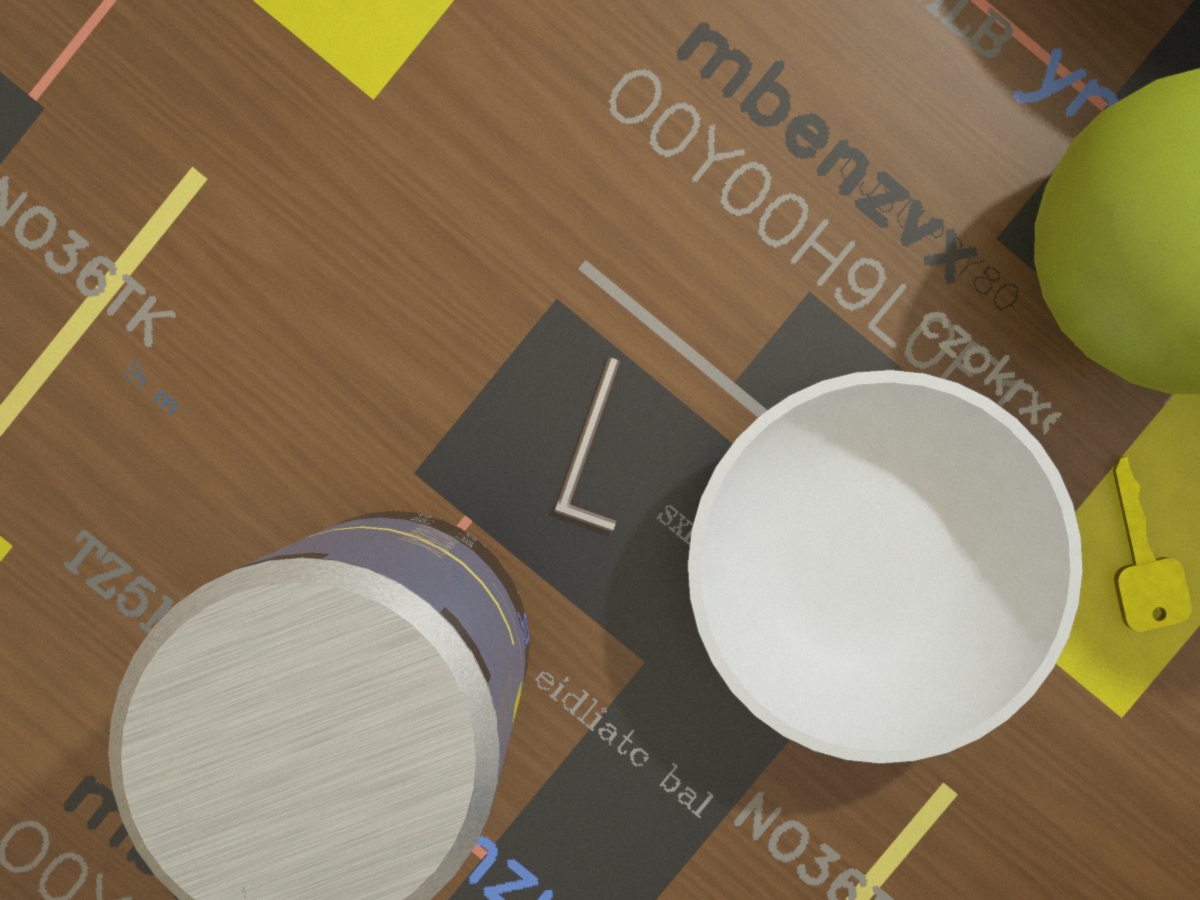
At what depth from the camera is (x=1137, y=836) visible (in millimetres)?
332

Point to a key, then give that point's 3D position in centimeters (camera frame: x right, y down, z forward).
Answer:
(1146, 571), at (15.1, 3.4, 32.6)

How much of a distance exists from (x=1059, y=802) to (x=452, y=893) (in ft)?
0.567

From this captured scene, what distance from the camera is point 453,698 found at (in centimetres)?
21.9

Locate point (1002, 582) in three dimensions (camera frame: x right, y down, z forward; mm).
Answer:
(109, 36, 317)

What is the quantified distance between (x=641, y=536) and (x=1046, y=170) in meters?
0.151

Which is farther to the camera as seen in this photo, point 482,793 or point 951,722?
point 951,722

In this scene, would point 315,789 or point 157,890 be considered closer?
point 315,789

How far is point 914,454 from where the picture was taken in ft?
1.053

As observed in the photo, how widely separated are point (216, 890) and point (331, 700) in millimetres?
42

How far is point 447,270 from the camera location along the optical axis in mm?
325

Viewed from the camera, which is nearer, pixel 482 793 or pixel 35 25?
pixel 482 793

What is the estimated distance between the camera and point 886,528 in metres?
0.324

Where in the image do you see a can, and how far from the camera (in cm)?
[324,717], 21.9 cm

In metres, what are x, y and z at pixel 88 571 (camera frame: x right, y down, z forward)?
(-0.143, 0.034, 0.328)

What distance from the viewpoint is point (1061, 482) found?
0.297 metres

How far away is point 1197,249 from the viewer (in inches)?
10.12

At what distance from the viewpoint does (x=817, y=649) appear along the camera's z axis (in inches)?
12.75

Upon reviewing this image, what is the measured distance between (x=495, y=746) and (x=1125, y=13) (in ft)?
0.857
